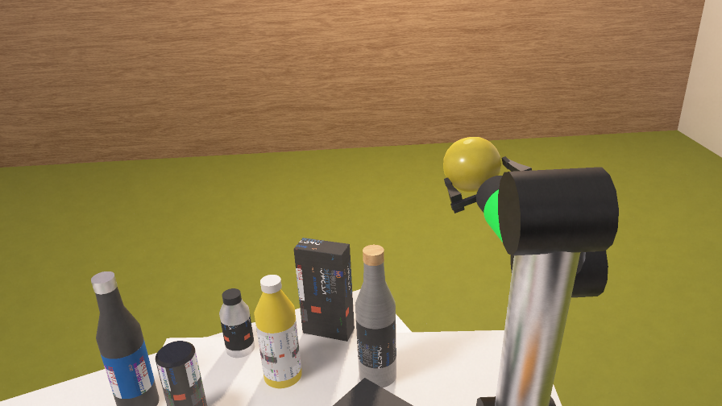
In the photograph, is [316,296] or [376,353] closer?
[376,353]

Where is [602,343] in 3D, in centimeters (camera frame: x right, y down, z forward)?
(86.4, 50.3, 207.0)

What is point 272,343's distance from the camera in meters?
0.863

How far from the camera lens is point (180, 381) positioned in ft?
2.555

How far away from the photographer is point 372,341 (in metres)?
0.854

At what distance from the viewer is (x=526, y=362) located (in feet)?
1.922

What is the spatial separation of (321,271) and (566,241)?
0.518m

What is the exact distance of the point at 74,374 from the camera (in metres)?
2.035

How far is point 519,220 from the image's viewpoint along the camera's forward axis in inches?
19.14

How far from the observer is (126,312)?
31.87 inches

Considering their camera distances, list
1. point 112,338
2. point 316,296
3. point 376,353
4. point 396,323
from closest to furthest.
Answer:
point 112,338 → point 376,353 → point 316,296 → point 396,323

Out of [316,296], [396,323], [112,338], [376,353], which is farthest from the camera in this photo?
[396,323]

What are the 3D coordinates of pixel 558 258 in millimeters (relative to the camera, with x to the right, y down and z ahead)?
(174, 50, 512)

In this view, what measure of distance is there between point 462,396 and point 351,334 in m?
0.228

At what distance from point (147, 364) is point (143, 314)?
1.604 metres

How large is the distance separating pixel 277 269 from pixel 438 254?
2.415ft

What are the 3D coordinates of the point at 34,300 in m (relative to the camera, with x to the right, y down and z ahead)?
(-1.387, 0.412, 2.456)

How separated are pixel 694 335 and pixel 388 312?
1.737 metres

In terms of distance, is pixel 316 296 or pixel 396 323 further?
pixel 396 323

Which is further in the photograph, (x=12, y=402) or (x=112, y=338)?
(x=12, y=402)

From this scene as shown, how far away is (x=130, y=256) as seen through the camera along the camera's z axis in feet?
9.010

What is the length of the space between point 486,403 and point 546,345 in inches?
5.66

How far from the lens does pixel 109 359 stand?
2.656 ft
